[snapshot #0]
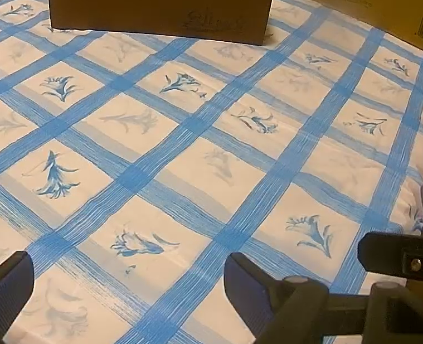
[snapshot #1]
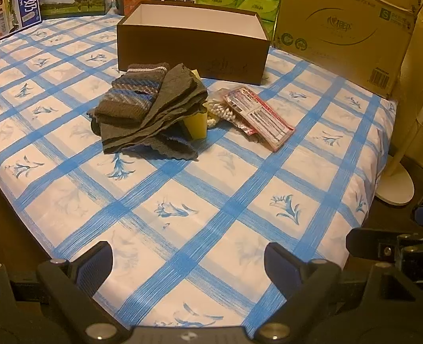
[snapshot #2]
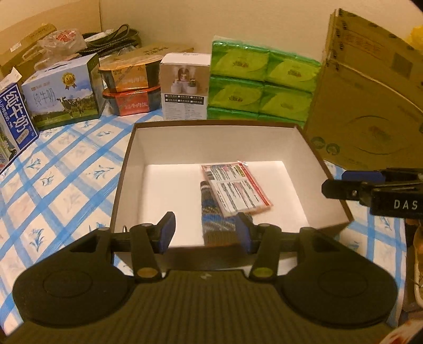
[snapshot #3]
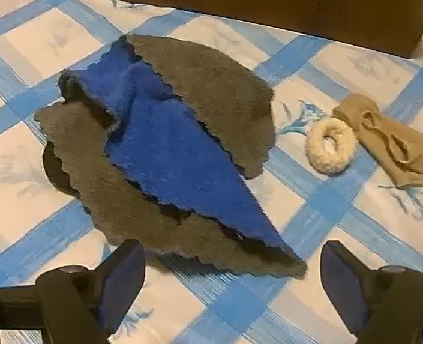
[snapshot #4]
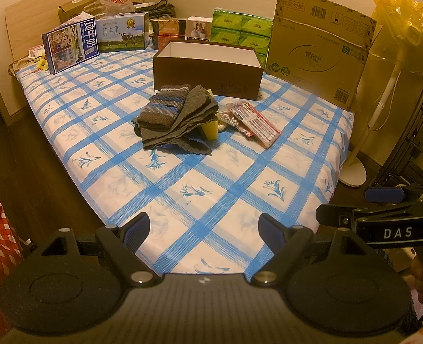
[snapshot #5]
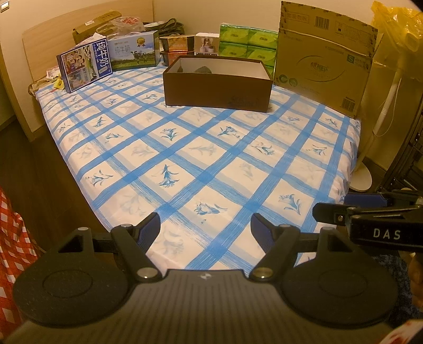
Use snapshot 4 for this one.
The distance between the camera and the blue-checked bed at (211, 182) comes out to 41.8cm.
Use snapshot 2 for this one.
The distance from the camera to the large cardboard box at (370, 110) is 32.8cm.
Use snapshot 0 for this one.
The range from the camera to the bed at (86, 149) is 43.2cm.
